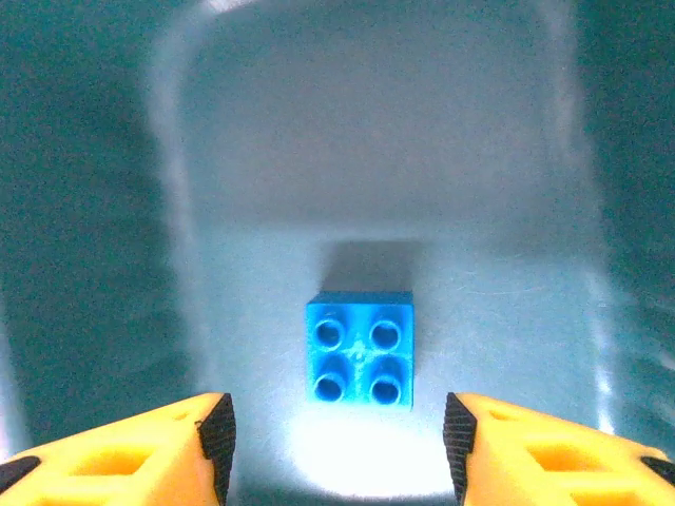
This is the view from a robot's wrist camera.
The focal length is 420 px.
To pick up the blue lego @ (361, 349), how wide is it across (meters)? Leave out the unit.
0.030
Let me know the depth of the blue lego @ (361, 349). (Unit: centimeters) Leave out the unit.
11.8
